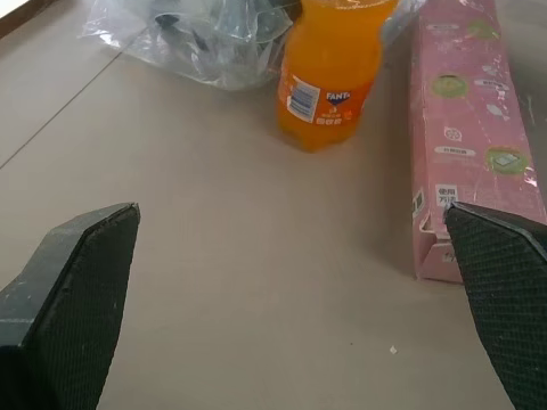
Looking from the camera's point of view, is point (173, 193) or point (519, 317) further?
point (173, 193)

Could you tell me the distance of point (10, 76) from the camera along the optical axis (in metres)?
0.32

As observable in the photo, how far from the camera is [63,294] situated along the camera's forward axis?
6.4 centimetres

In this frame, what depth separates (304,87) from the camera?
27.6 cm

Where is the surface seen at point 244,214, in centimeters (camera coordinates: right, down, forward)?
(-1.7, 0.6, 26.5)

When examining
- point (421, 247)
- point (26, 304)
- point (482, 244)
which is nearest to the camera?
point (26, 304)

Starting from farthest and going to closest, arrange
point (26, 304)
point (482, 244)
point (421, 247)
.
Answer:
point (421, 247), point (482, 244), point (26, 304)

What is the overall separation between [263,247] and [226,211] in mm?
33

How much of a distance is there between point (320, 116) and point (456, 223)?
0.20 metres

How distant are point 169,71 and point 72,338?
0.972ft

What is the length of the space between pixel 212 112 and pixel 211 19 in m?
0.06

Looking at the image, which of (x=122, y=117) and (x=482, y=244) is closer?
(x=482, y=244)

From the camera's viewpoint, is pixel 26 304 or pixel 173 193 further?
pixel 173 193

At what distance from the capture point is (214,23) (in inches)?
11.71

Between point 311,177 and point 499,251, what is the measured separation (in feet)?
0.67

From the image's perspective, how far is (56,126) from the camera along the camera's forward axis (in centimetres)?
29.3

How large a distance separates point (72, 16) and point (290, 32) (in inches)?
8.12

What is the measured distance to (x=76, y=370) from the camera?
0.221 feet

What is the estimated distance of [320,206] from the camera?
27.3cm

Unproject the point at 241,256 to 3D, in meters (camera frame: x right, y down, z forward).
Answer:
(-0.018, 0.028, 0.249)

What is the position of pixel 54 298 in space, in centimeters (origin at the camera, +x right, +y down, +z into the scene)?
(-3.1, 1.3, 6.3)

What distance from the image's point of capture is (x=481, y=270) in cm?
9.1

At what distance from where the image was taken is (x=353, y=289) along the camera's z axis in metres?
0.24
